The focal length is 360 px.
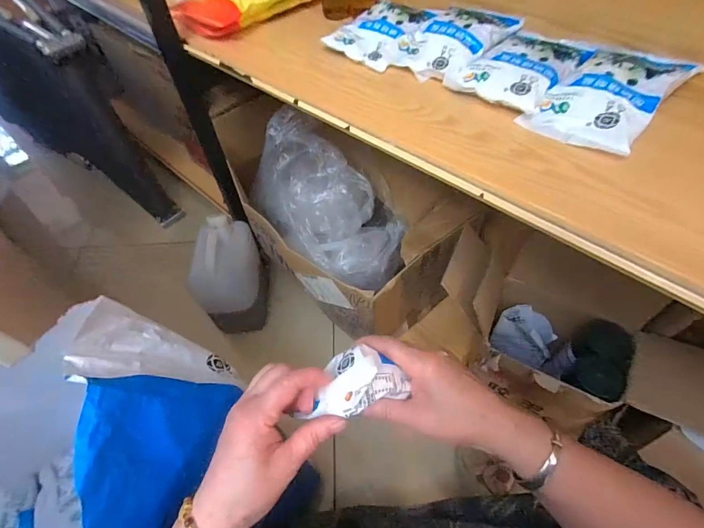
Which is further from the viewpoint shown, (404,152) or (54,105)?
(54,105)

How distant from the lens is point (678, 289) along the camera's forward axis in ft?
0.94

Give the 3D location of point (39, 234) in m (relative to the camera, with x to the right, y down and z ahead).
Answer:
(-1.081, -0.100, 1.235)

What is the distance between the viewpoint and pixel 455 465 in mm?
715

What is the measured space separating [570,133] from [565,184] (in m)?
0.07

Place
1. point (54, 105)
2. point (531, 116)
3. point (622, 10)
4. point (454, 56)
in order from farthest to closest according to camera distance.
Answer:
point (54, 105) > point (622, 10) > point (454, 56) > point (531, 116)

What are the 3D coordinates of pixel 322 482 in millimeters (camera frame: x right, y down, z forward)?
(-60, 435, 720)

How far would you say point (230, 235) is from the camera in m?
0.84

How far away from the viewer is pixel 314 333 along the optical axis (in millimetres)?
918

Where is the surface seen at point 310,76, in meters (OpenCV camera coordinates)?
(-0.059, -0.265, 0.511)

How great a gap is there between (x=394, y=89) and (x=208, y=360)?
0.42 meters

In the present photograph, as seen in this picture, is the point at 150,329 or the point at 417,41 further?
the point at 417,41

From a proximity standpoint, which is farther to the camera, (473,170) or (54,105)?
(54,105)

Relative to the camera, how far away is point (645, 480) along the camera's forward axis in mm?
283

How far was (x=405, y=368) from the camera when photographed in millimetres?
316

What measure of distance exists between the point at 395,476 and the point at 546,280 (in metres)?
0.51

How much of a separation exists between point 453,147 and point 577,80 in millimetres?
170

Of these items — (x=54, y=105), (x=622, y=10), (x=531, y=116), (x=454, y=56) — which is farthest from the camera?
(x=54, y=105)

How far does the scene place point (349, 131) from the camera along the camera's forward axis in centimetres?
43.5

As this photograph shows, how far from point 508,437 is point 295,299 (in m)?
0.69

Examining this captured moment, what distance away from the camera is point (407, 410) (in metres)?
0.31

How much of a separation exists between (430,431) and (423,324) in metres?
0.49

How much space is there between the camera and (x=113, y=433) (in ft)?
0.94
